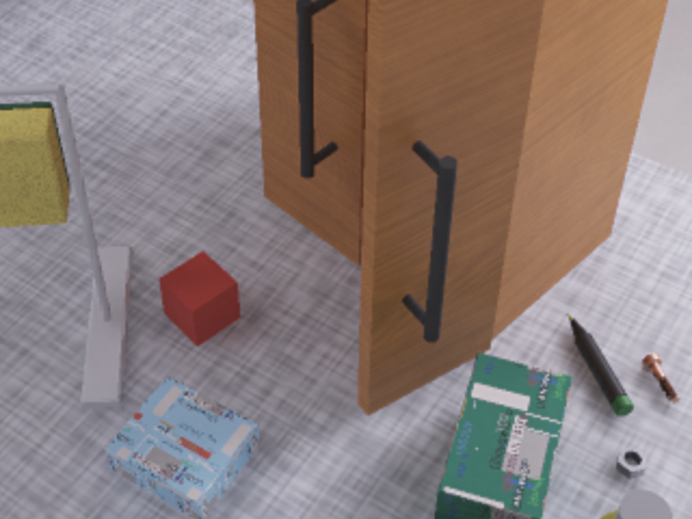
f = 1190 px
distance from camera to the sponge at pixel x=18, y=163 - 0.822 metres
distance from camera to the box at pixel x=504, y=450 - 0.814 metres
distance from camera to the spot at x=487, y=396 - 0.843 metres
distance from camera to the spot at x=621, y=219 - 1.055 metres
distance from camera to the spot at x=29, y=184 - 0.838 metres
distance from camera to the spot at x=221, y=208 - 1.058 metres
